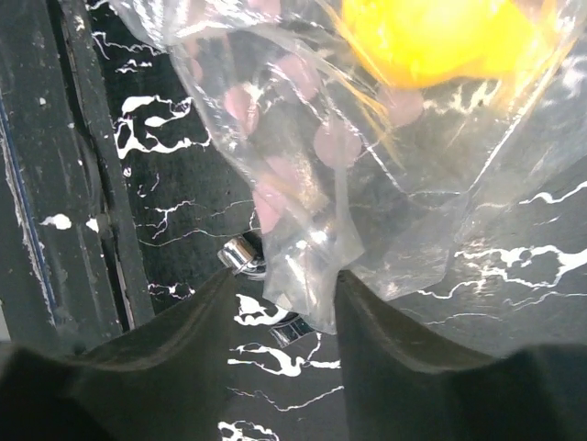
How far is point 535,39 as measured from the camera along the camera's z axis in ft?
0.619

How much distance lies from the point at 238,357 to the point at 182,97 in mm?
184

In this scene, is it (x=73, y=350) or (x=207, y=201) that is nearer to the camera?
(x=207, y=201)

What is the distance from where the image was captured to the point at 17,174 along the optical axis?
309mm

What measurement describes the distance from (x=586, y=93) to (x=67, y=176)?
336 mm

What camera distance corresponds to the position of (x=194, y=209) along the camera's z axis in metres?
0.272

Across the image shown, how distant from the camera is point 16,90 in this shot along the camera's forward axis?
0.965 feet

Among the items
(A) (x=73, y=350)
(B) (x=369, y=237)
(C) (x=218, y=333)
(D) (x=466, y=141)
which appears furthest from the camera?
(A) (x=73, y=350)

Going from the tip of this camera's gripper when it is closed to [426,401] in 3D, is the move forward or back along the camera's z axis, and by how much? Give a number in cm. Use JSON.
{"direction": "back", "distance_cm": 9.6}

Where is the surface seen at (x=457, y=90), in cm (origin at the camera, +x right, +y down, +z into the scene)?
(8.5, -6.7, 20.7)

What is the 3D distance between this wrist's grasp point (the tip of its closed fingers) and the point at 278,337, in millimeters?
139

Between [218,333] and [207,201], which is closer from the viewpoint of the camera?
[218,333]

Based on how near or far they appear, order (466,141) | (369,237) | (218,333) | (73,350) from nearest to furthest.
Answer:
(218,333)
(466,141)
(369,237)
(73,350)

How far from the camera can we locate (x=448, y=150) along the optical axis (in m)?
0.217

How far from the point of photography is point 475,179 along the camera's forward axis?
0.717ft

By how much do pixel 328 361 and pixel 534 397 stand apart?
0.244 m

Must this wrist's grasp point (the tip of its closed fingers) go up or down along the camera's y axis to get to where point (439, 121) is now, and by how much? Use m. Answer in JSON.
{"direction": "up", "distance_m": 0.074}

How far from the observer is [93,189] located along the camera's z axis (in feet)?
0.971

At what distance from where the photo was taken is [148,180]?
0.910 ft

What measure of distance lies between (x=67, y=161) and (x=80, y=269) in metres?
0.085

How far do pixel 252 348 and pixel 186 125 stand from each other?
0.160 meters

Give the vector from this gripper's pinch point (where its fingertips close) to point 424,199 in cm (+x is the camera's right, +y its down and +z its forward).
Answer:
(7.7, -3.2, 7.6)

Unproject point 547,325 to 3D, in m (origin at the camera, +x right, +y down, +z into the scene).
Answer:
(0.145, 0.060, 0.226)

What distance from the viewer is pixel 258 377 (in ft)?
0.934

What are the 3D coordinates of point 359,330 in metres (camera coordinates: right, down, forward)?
(0.017, 0.028, 0.101)

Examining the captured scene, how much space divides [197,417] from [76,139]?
0.872 ft
